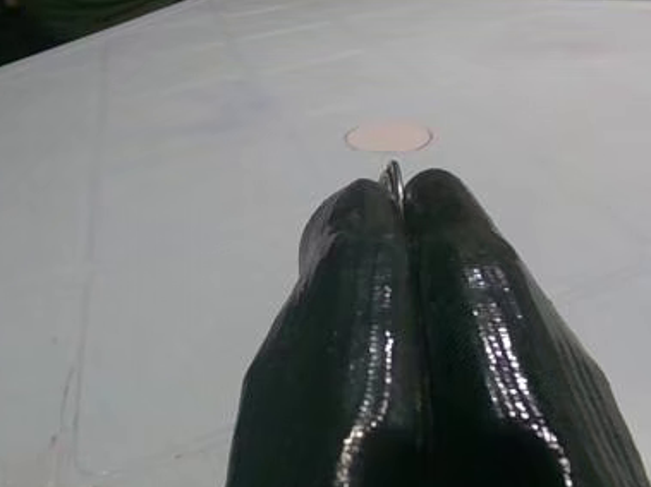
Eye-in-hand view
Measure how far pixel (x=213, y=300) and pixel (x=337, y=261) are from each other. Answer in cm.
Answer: Close to 20.2 centimetres.
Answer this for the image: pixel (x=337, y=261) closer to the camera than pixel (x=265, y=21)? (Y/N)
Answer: Y.
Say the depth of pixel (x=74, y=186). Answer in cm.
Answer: 37.1 centimetres from the camera.
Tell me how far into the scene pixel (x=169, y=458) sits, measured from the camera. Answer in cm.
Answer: I'd estimate 20.3 centimetres.
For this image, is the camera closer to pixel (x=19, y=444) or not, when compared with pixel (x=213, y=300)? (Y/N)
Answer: Y.
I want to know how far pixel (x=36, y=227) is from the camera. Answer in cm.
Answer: The camera is 33.3 centimetres from pixel (x=36, y=227).
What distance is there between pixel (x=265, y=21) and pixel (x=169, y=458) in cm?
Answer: Looks like 57.0 centimetres.
